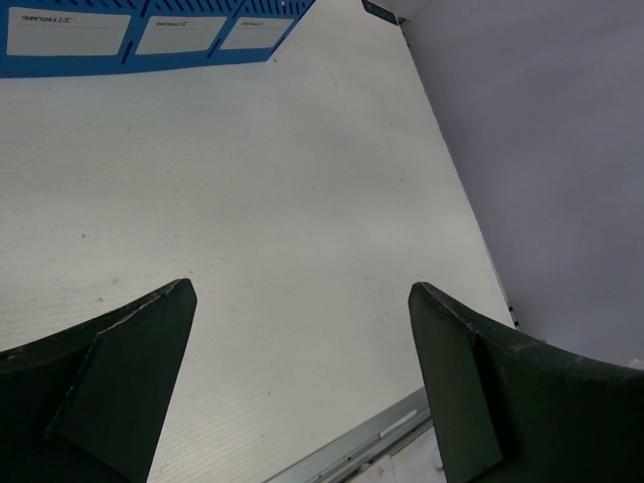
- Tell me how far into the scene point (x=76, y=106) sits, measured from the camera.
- 35.6 cm
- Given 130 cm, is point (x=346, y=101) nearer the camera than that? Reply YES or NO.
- YES
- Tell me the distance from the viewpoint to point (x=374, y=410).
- 45.9 cm
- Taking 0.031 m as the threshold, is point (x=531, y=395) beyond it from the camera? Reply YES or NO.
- YES
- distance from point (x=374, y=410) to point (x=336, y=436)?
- 6.5 cm
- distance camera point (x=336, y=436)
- 41.5 cm
